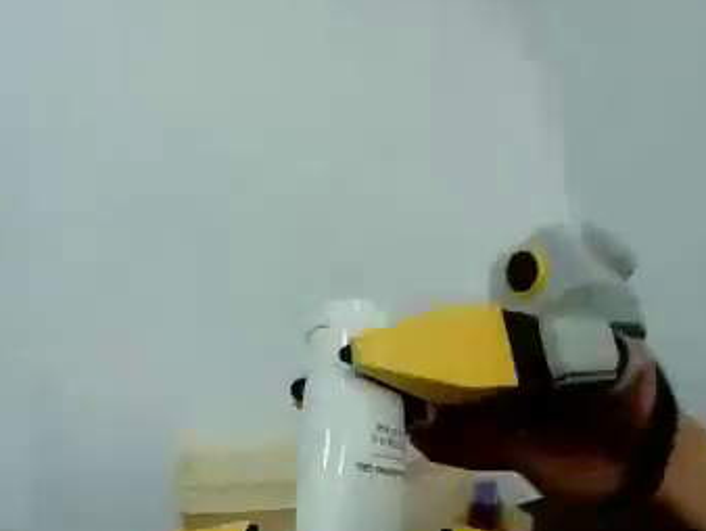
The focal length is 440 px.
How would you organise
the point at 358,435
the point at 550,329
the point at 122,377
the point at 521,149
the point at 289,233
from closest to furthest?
the point at 358,435 < the point at 550,329 < the point at 122,377 < the point at 289,233 < the point at 521,149

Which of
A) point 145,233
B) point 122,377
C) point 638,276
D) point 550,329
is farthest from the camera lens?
point 638,276

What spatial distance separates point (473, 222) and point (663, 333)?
1.261 ft

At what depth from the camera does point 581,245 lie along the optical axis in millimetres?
202

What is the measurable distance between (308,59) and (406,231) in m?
0.337

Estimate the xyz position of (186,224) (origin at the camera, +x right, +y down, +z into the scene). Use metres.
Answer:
(-0.217, -0.058, 0.554)

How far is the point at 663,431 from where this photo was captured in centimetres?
16.4

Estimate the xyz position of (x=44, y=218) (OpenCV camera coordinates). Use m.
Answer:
(-0.408, -0.078, 0.487)

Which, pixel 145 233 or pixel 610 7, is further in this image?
pixel 610 7

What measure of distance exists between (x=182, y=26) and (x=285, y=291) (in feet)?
1.612

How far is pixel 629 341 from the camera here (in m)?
0.172

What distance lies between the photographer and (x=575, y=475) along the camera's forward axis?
0.567ft

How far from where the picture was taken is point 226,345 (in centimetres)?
53.0

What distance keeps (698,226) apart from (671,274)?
98 millimetres

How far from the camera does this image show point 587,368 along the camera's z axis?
12.6cm

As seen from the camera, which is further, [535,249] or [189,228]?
[189,228]

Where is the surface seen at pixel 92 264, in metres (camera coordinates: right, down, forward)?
(-0.330, -0.011, 0.497)

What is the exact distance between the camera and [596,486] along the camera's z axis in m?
0.169

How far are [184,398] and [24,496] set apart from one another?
0.867 feet

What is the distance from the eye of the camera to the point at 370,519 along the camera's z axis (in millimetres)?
94

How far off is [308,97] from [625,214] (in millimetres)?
590

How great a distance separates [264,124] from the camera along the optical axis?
631 millimetres

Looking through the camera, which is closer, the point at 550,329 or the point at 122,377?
the point at 550,329
